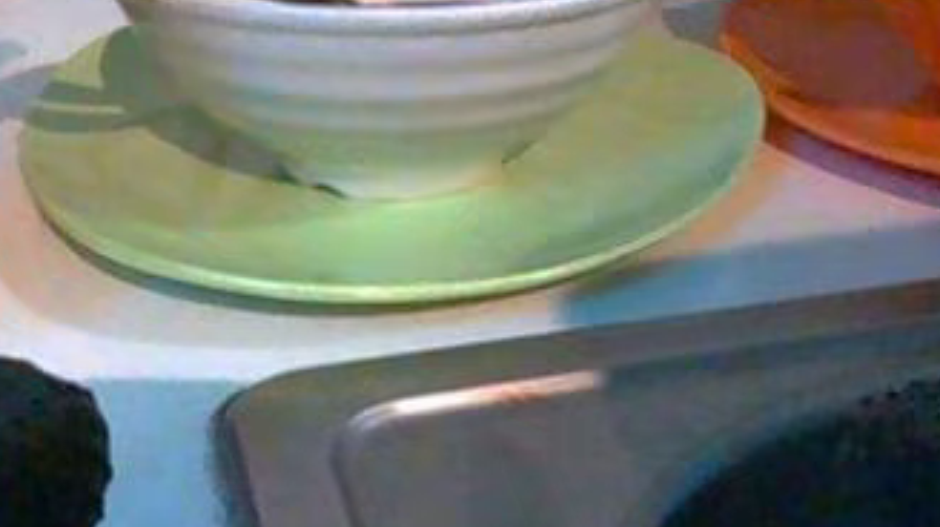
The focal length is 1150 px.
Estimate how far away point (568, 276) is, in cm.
27.0
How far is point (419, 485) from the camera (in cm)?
21.8
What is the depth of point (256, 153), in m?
0.336
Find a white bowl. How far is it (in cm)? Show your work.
Position in the image: (388, 101)
Edges: (150, 41), (626, 41)
Size in pixels = 626 − 150 = 476 px
True size ≈ 11.7 cm
Depth = focal length × true size ÷ size in pixels = 1150 × 11.7 ÷ 476 = 28.3 cm
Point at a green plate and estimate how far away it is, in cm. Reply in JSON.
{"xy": [133, 173], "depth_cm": 32.6}
